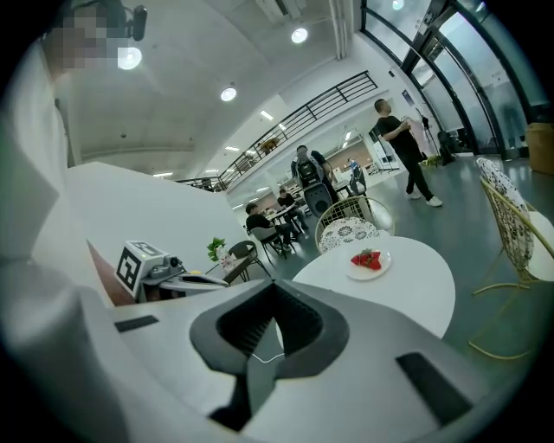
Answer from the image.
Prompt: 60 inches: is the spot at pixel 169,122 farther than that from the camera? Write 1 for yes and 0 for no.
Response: 1

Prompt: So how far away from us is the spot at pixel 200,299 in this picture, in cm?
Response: 6.4 centimeters.

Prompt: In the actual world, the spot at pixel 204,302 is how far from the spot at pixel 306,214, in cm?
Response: 389.4 centimeters.

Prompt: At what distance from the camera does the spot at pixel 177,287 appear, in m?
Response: 0.153 meters.

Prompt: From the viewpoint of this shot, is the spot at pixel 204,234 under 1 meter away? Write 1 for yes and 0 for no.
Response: 0

